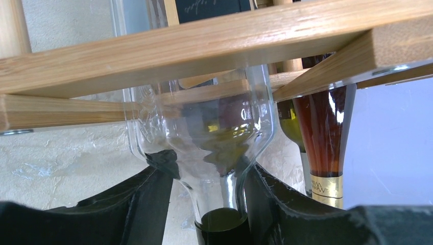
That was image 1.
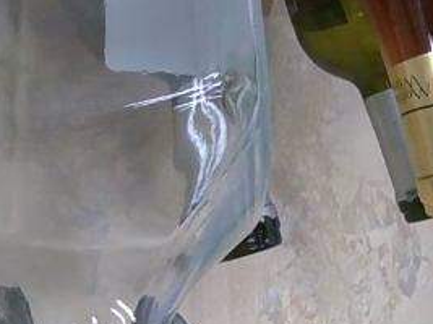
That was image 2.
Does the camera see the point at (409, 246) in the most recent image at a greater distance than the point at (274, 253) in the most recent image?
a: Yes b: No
a
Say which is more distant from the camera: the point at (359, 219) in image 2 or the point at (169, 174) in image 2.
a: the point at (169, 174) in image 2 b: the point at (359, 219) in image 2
b
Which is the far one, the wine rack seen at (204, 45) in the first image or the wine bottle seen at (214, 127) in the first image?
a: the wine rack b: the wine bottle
b
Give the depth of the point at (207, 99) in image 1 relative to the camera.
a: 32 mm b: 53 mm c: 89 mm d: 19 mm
c
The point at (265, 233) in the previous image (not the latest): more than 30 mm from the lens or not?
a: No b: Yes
b
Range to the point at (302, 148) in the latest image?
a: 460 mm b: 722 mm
a
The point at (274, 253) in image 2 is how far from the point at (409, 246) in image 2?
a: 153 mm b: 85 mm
a
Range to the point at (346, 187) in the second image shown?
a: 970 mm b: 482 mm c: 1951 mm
b
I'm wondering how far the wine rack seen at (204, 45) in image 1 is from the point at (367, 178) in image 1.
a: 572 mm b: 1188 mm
a
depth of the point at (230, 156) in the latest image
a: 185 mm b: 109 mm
b
